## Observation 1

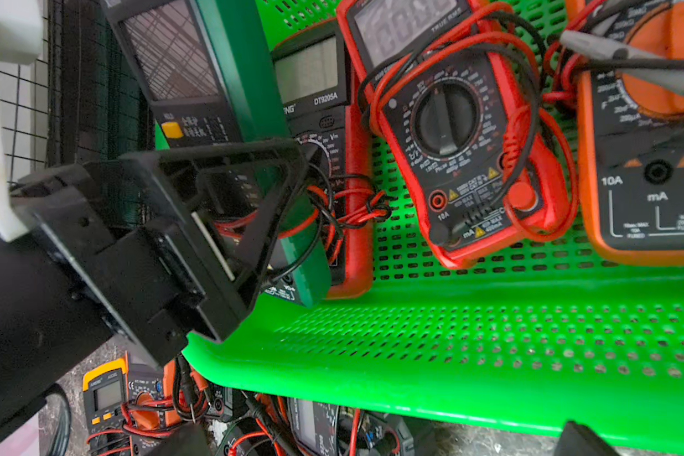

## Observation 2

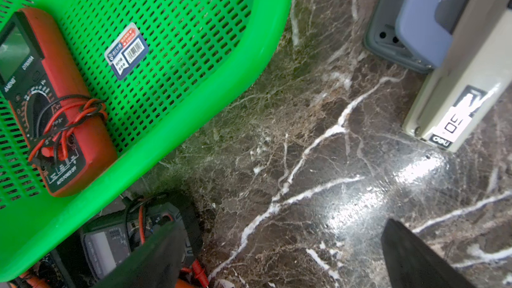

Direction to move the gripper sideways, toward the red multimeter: left.
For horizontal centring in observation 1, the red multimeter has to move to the left.
